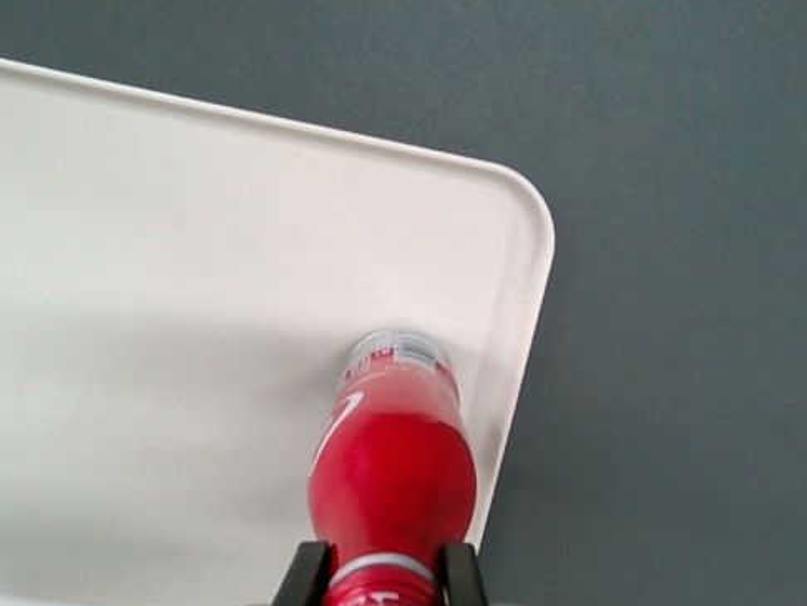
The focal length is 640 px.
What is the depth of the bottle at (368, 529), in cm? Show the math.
Physical size ≈ 3.9 cm
Edges: (314, 529), (467, 529)
Apparent size = 467 − 314 = 153 px
Depth = focal length × physical size / apparent size = 640 × 3.9 / 153 = 16.3 cm
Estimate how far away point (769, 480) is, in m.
0.323
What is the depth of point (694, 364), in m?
0.304
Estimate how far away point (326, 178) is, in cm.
27.1
